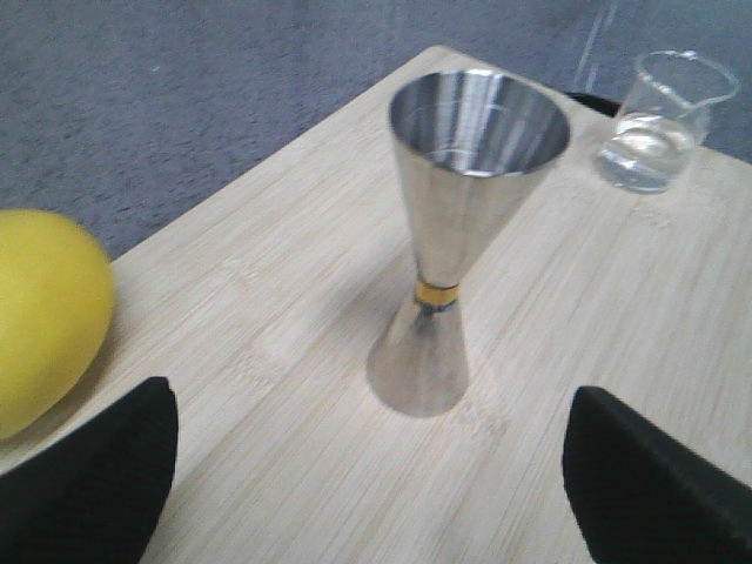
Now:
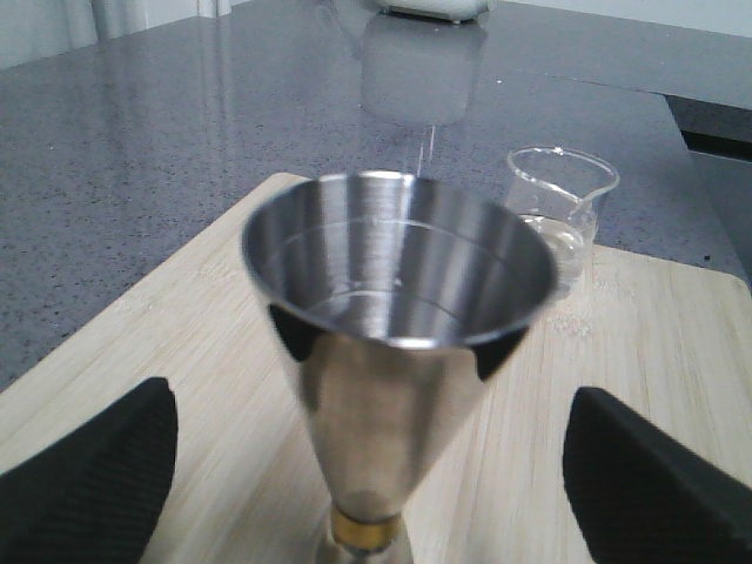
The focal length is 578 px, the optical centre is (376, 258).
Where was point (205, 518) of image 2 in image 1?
[340, 288]
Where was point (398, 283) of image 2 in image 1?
[478, 146]
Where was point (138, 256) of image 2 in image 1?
[313, 107]
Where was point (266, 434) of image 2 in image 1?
[386, 248]
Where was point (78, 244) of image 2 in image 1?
[270, 91]
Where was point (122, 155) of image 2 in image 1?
[307, 15]
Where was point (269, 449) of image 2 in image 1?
[387, 258]
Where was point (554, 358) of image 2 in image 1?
[626, 239]
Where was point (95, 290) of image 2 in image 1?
[281, 129]
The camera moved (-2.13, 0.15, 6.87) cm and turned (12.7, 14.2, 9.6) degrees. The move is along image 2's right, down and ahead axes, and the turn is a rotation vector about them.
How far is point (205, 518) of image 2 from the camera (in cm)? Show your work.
Same point in image 1: (340, 288)
Lens distortion: small
Corrected for the turn = (340, 288) rotated by (-12.7, -14.2, -9.6) degrees = (204, 444)
Shift in y = 444 - 518 = -74 px
Pixels from centre = 444 - 258 = 186 px
Depth = (focal length * move down - pixels from centre * move ahead) / shift = (578 * 0.15 - 186 * 6.87) / (-74) = (86.7 - 1277.82) / (-74) = -1191.12 / (-74) = 16.1 cm
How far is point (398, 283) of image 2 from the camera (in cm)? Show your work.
Same point in image 1: (478, 146)
Lens distortion: small
Corrected for the turn = (478, 146) rotated by (-12.7, -14.2, -9.6) degrees = (324, 273)
Shift in x = 324 - 398 = -74 px
Pixels from centre = 324 - 376 = -52 px
Depth = (focal length * move right - pixels from centre * move ahead) / shift = (578 * (-2.13) - (-52) * 6.87) / (-74) = (-1231.14 - (-357.24)) / (-74) = -873.9 / (-74) = 11.8 cm
